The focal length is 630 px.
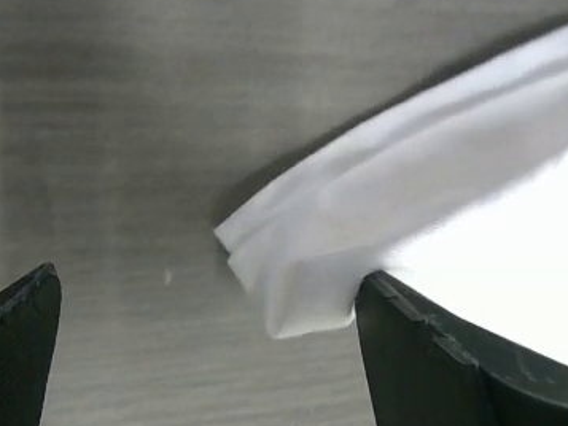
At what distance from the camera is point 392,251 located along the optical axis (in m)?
0.172

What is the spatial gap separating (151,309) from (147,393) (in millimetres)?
27

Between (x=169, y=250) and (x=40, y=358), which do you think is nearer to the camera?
(x=40, y=358)

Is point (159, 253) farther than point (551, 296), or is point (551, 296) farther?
point (551, 296)

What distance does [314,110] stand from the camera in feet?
0.551

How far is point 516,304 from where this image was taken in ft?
0.678

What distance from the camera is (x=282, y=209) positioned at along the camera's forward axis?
0.168m

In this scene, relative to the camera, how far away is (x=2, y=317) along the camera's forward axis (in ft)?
0.355

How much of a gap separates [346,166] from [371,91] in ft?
0.070

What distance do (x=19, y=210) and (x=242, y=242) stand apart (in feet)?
0.191

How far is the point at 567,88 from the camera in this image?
0.186 m

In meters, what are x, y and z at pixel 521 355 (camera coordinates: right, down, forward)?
(0.035, 0.021, 0.096)

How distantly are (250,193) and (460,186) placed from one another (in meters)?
0.058

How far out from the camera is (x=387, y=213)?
17.2 cm

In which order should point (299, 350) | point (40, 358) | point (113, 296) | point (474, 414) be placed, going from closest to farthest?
point (474, 414), point (40, 358), point (113, 296), point (299, 350)

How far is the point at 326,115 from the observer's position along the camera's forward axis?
0.170 metres

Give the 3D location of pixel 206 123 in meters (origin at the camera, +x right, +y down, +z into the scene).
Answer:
(-0.020, -0.023, 0.158)

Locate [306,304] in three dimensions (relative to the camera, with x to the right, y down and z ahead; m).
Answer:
(0.006, 0.025, 0.171)

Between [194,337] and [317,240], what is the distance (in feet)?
0.150

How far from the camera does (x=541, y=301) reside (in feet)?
0.690

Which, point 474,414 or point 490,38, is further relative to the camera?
point 490,38

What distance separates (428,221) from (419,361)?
71 mm

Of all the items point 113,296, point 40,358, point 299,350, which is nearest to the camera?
point 40,358
